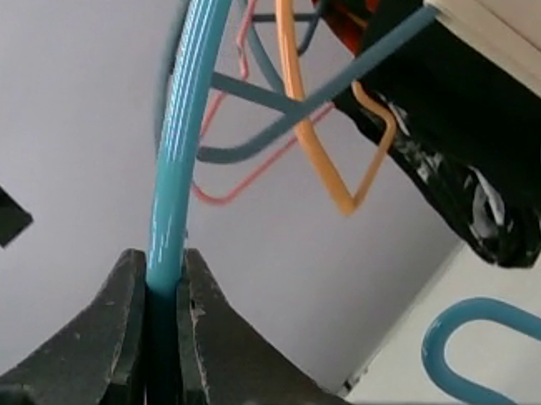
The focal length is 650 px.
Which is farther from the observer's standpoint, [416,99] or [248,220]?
[248,220]

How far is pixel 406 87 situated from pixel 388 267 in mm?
603

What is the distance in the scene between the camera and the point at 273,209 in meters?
0.84

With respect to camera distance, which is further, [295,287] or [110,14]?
[295,287]

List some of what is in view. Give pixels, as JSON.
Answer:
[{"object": "teal hanger", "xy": [202, 80]}]

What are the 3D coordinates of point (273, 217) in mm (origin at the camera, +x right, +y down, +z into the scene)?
(2, 19, 850)

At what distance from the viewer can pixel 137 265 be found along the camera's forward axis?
0.12 m

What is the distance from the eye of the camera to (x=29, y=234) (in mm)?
780

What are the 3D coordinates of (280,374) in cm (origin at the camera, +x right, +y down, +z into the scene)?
(0.1, 2.0, 8.0)

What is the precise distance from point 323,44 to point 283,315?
0.37m

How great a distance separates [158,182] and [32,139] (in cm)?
68.1

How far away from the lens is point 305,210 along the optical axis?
2.807 ft

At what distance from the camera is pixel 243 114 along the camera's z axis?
31.11 inches

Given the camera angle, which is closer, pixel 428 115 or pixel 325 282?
pixel 428 115

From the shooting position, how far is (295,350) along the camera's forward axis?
93.6 centimetres

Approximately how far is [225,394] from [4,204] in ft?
0.98

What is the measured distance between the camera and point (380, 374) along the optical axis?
2.782 feet

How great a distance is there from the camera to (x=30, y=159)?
747 mm
